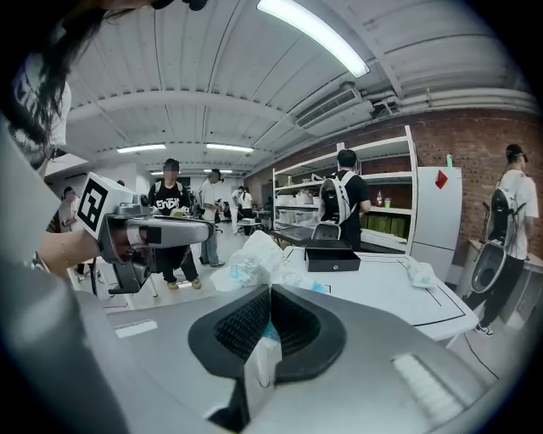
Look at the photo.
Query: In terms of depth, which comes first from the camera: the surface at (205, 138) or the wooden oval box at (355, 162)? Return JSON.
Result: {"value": null}
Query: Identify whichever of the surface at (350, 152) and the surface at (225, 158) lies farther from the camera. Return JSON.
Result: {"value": "surface at (225, 158)"}
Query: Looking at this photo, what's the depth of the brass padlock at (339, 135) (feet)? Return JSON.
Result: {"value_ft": null}
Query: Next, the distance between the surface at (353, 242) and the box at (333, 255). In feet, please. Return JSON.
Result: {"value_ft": 2.6}
